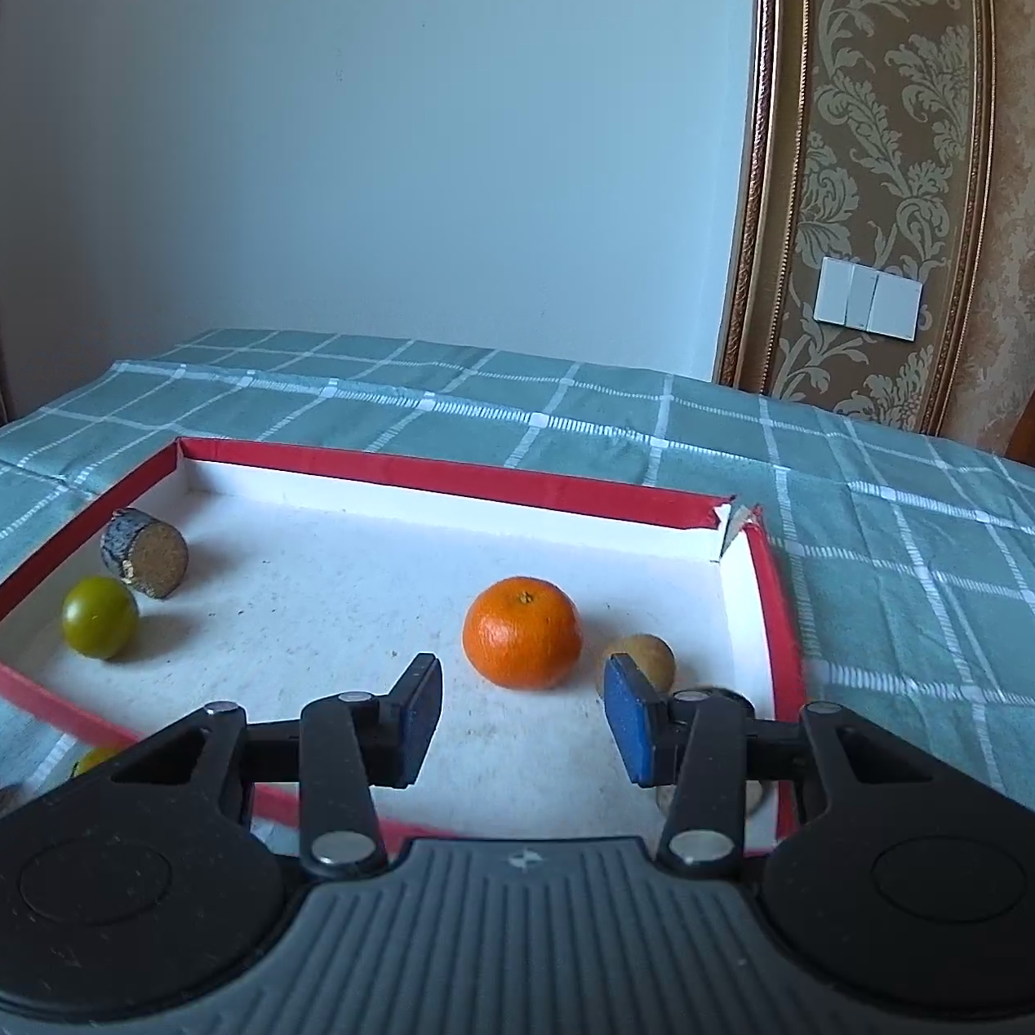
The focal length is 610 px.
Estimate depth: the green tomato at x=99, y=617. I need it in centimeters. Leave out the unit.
19.9
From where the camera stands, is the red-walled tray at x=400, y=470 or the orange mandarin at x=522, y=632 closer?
orange mandarin
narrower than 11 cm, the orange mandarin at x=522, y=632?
Yes
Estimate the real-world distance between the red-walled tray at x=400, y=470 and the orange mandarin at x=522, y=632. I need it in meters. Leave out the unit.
0.136
